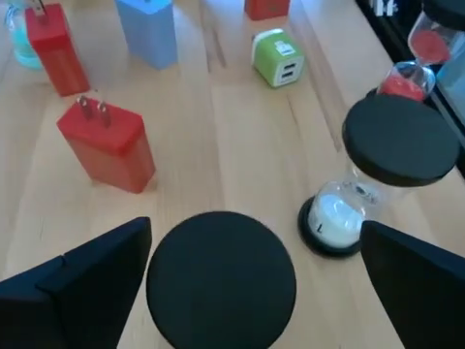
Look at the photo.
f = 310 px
Question: Using only one horizontal arrow key, which one, left or right, walks a crosshair from the black round cap at pixel (x=220, y=276) onto the lilac block at pixel (x=147, y=19)?
a: left
b: right
Answer: a

Question: To shrink the gap between the lilac block at pixel (x=147, y=19) and the black round cap at pixel (x=220, y=276), which way in the picture should the lilac block at pixel (x=147, y=19) be slid, right or left?
a: left
b: right
Answer: b

Question: Compared with the black round cap at pixel (x=220, y=276), does the lilac block at pixel (x=147, y=19) need the focus ring turned more toward minimum focus?
a: yes
b: no
Answer: b

Question: If the lilac block at pixel (x=147, y=19) and the black round cap at pixel (x=220, y=276) were towed in a line straight toward the camera, would the black round cap at pixel (x=220, y=276) be in front?
a: no
b: yes
Answer: b

